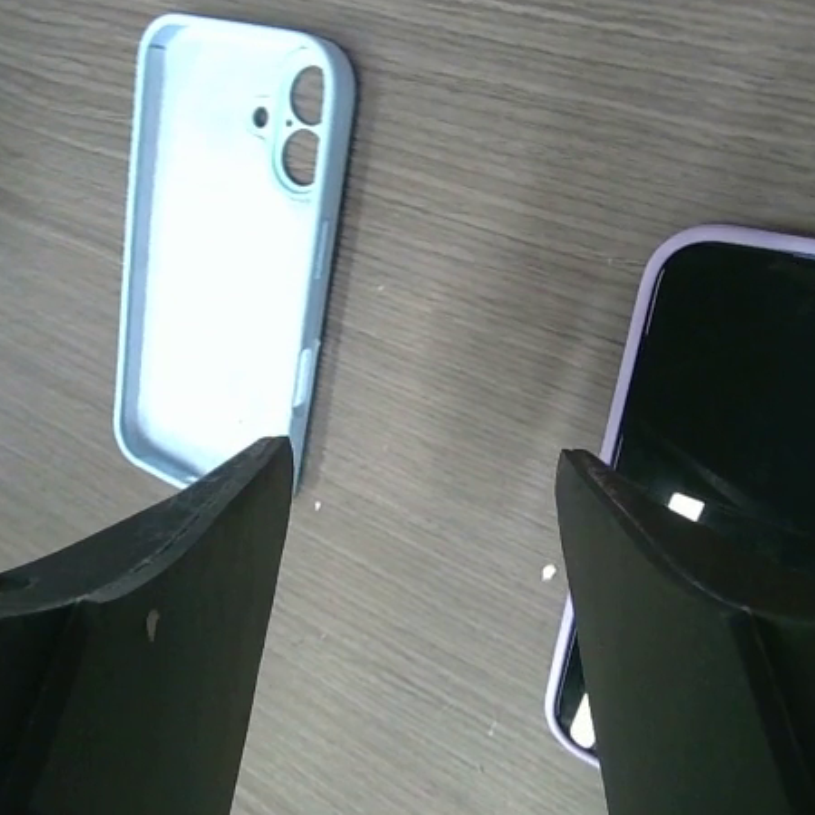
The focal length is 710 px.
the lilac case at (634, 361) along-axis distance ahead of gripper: 1.2 in
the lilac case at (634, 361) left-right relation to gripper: right
